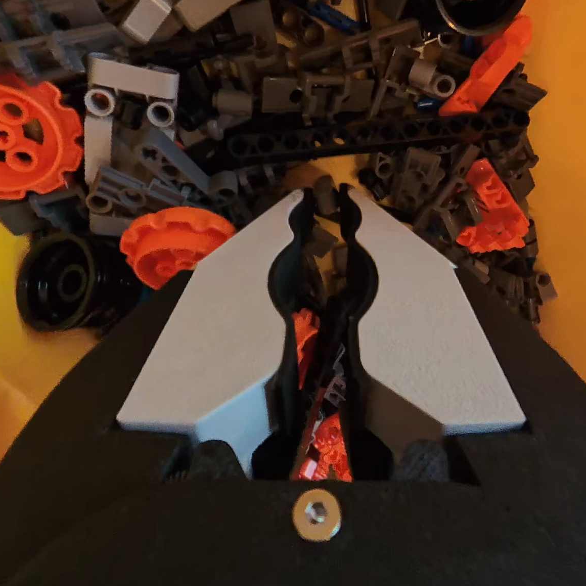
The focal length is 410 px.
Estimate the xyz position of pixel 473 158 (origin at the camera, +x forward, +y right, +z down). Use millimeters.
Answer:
(144, 69, -53)

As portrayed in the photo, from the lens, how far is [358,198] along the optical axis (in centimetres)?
11.8

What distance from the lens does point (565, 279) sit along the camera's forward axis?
0.552ft

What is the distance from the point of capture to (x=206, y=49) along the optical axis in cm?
10.9

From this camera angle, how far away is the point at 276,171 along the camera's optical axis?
136mm

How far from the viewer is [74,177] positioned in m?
0.135

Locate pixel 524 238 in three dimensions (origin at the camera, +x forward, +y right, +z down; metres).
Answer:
(0.163, 0.098, -0.025)

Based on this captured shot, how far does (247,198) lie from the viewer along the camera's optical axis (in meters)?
0.140

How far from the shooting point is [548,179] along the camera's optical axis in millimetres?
146

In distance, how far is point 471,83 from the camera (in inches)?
4.79

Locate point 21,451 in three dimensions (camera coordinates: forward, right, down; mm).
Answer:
(69, -39, 22)

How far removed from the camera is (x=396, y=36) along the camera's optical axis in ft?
0.376
